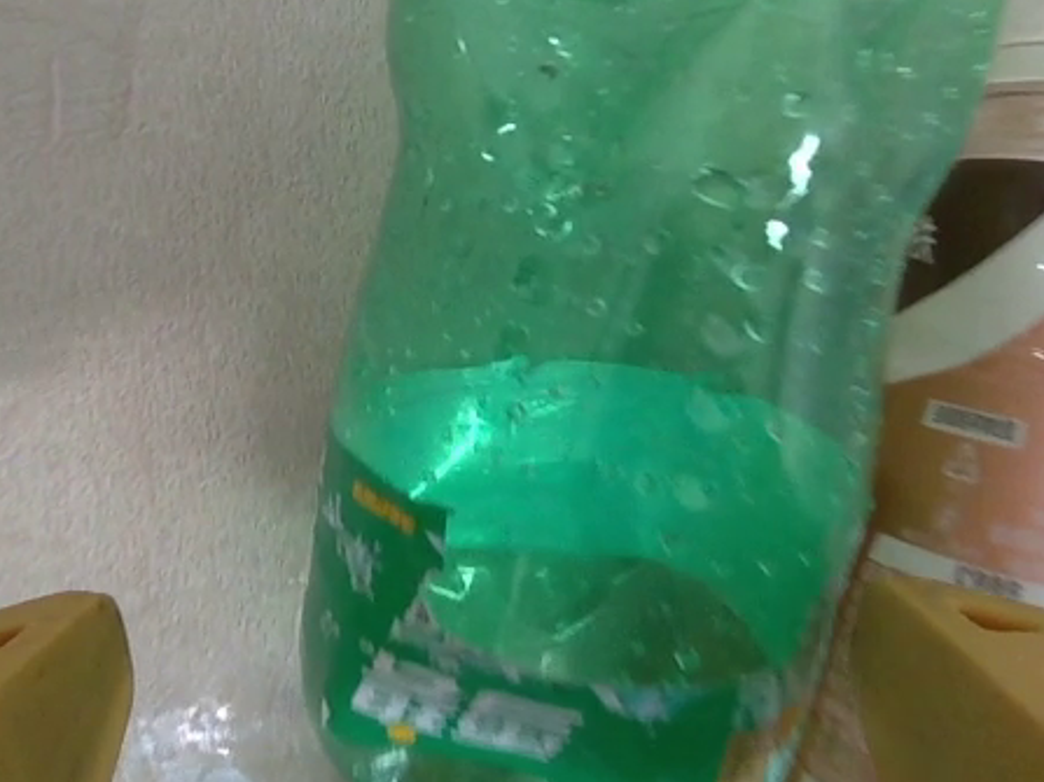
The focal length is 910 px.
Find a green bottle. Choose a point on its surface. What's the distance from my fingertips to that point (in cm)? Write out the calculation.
Where the fingertips would meet: pixel (481, 622), depth: about 9.4 cm
Green bottle: pixel (648, 369), depth: about 8.0 cm
Ahead = object depth - fingertip depth = 8.0 - 9.4 = -1.4 cm
Right of the fingertips: about 1.5 cm
Down from the fingertips: about -2.7 cm
Distance = sqrt(ahead^2 + right^2 + down^2) = sqrt((-1.4)^2 + 1.5^2 + (-2.7)^2) = 3.4 cm
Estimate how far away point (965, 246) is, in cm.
11.8
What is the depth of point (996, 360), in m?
0.112
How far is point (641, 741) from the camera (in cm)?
8.5
